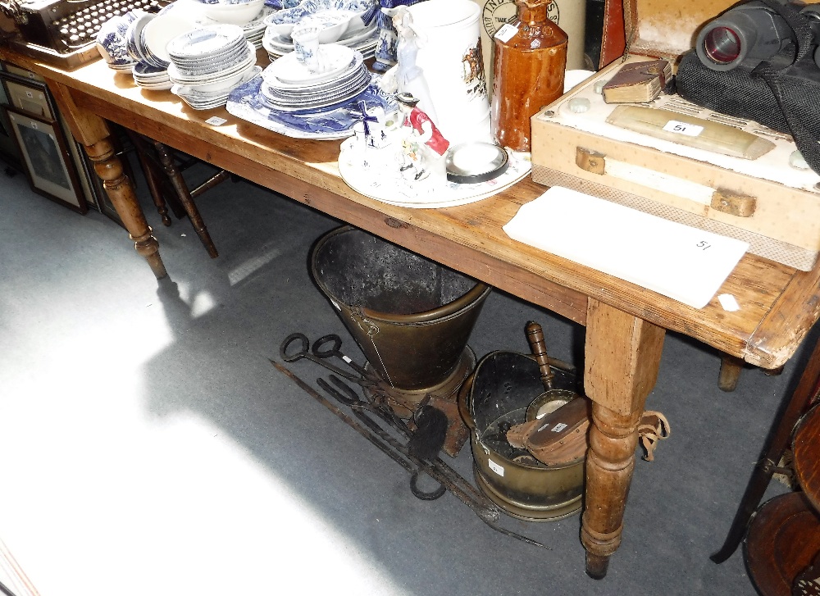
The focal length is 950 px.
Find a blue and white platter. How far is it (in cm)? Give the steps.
Position in the image: (312, 117)
Edge pixels: (227, 109), (393, 111)
Span in pixels = √((393 − 227)² + (111 − 109)²) = 166 px
True span ≈ 32.3 cm
Distance = focal length × true span ÷ span in pixels = 950 × 32.3 ÷ 166 = 184.8 cm
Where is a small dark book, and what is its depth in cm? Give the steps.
Position in the image: (638, 82)
Edge pixels: (603, 96), (671, 69)
Span in pixels = √((671 − 603)² + (96 − 69)²) = 73 px
True span ≈ 12.0 cm
Distance = focal length × true span ÷ span in pixels = 950 × 12.0 ÷ 73 = 156.2 cm
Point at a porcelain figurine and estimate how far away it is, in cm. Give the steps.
Position in the image: (408, 61)
Edge pixels: (398, 6), (430, 119)
Span in pixels = √((430 − 398)² + (119 − 6)²) = 117 px
True span ≈ 20.9 cm
Distance = focal length × true span ÷ span in pixels = 950 × 20.9 ÷ 117 = 169.7 cm
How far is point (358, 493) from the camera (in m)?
2.18
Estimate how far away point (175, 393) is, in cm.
247.8
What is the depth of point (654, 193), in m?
1.50
